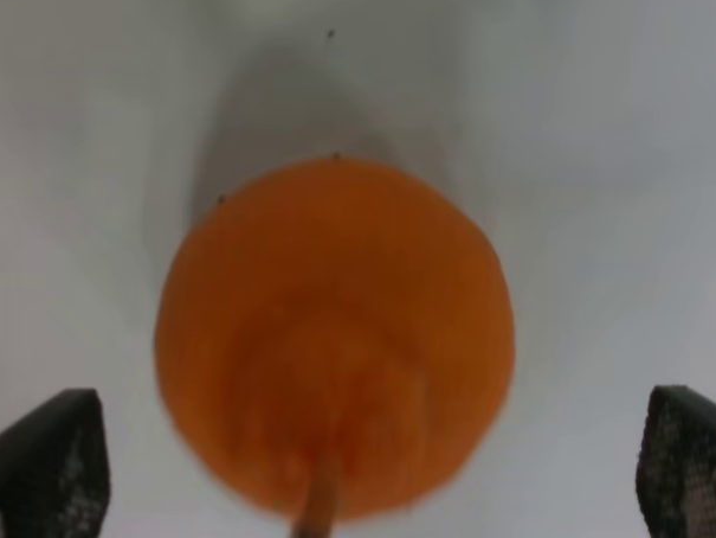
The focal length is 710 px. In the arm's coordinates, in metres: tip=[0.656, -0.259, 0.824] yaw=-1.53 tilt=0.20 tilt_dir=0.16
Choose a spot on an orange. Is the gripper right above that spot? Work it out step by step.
Orange: pixel (334, 339)
Going straight down, the gripper lands at: (373, 402)
Gap right in the picture ≈ -0.008 m
Gap up in the picture ≈ 0.011 m
Picture right, in the arm's axes = (cos(yaw), sin(yaw)) = (cos(-1.53), sin(-1.53)) = (0.041, -0.999)
Picture up, in the arm's axes = (-sin(yaw), cos(yaw)) = (0.999, 0.041)
Move = gap right × picture right + gap up × picture up = -0.008 × (0.041, -0.999) + 0.011 × (0.999, 0.041) = (0.011, 0.008) m
Target = tip + move = (0.656, -0.259) + (0.011, 0.008) = (0.667, -0.251) m
Distance to move = √(0.011² + 0.008²) = 0.014 m
Lined up (within 0.02 m)? 0.014 < 0.02, so yes
